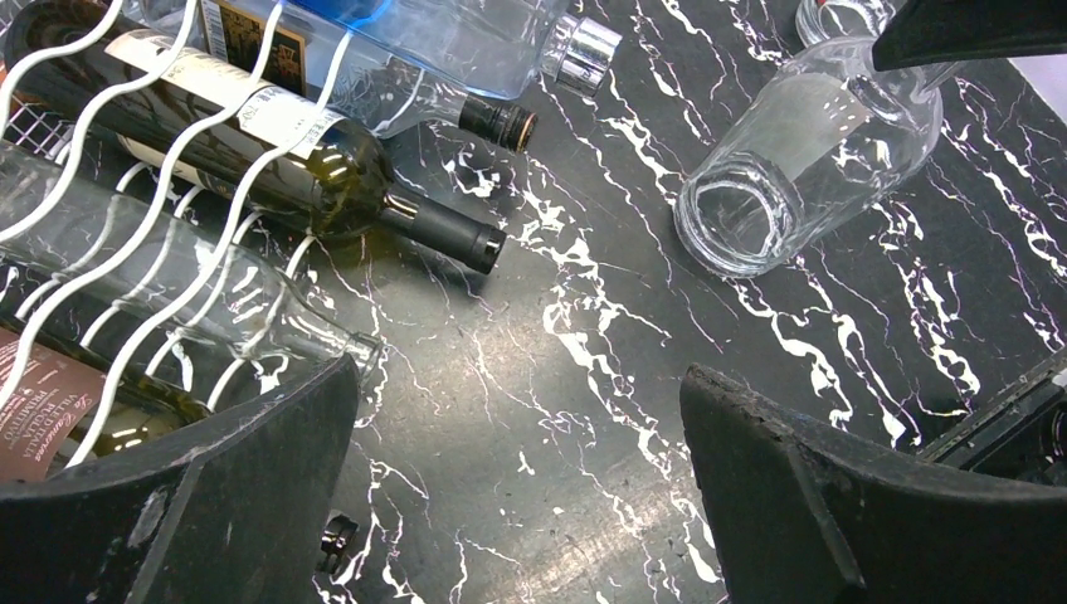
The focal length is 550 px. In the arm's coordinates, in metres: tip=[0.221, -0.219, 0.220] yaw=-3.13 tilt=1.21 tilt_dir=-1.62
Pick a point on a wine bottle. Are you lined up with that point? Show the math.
Wine bottle: at (45, 414)
Going straight down, the gripper lands at: (466, 441)
Error right in the image ≈ -0.192 m
Error up in the image ≈ -0.001 m
Image right, in the arm's axes = (cos(yaw), sin(yaw)) = (cos(-3.13), sin(-3.13)) = (-1.000, -0.012)
Image up, in the arm's axes = (-sin(yaw), cos(yaw)) = (0.012, -1.000)
Move = error right × image right + error up × image up = -0.192 × (-1.000, -0.012) + (-0.001) × (0.012, -1.000) = (0.192, 0.003) m
Goal = tip + move = (0.221, -0.219) + (0.192, 0.003) = (0.413, -0.216) m
Distance to move = √(0.192² + 0.003²) = 0.192 m
Lined up (within 0.02 m)? 0.192 ≥ 0.02, so no
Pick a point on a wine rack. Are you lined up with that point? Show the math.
Wine rack: at (53, 137)
Going straight down, the gripper lands at: (466, 441)
Error right in the image ≈ -0.277 m
Error up in the image ≈ 0.185 m
Image right, in the arm's axes = (cos(yaw), sin(yaw)) = (cos(-3.13), sin(-3.13)) = (-1.000, -0.012)
Image up, in the arm's axes = (-sin(yaw), cos(yaw)) = (0.012, -1.000)
Move = error right × image right + error up × image up = -0.277 × (-1.000, -0.012) + 0.185 × (0.012, -1.000) = (0.279, -0.182) m
Goal = tip + move = (0.221, -0.219) + (0.279, -0.182) = (0.500, -0.401) m
Distance to move = √(0.279² + (-0.182)²) = 0.333 m
Lined up (within 0.02 m)? 0.333 ≥ 0.02, so no
